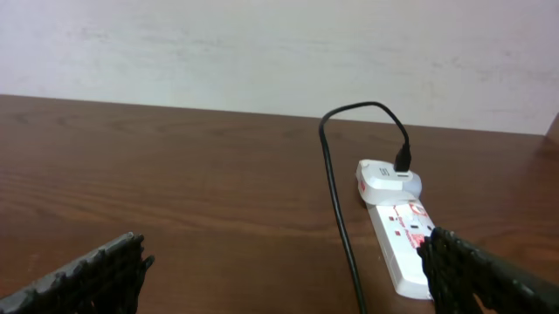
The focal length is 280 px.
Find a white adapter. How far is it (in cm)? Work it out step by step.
Position in the image: (389, 187)
Endpoints: (377, 236), (429, 217)
Apparent span = √((429 - 377)² + (236 - 217)²) = 55 px
Actual span ≈ 6.2 cm
Distance = focal length × actual span / apparent span = 280 × 6.2 / 55 = 31.6 cm
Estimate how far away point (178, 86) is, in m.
0.593
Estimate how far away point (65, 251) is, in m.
0.284
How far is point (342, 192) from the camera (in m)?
0.384
